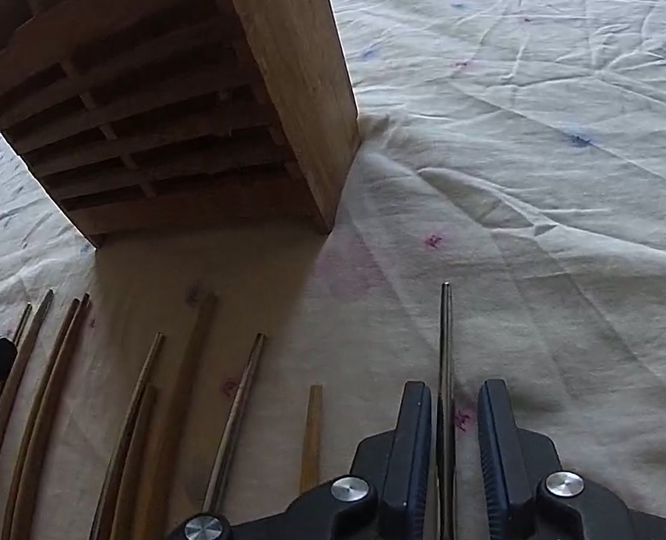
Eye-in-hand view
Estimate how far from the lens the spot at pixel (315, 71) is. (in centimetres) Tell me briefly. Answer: Close to 16.5 cm.
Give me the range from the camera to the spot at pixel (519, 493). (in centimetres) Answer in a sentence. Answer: The camera is 7.3 cm from the spot at pixel (519, 493).
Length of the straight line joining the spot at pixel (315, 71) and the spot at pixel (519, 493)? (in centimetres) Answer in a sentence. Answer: It's about 14.9 cm.
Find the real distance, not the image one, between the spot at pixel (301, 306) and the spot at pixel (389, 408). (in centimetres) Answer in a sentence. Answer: I'd say 4.9 cm.
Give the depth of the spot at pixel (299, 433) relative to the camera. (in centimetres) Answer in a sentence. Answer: It's about 13.6 cm away.
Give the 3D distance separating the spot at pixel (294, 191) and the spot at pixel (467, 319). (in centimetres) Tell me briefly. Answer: Around 7.6 cm, point to point.
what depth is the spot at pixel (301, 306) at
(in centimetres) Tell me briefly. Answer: Roughly 16.4 cm from the viewpoint.
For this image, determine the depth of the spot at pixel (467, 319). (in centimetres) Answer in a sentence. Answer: Its depth is about 14.0 cm.
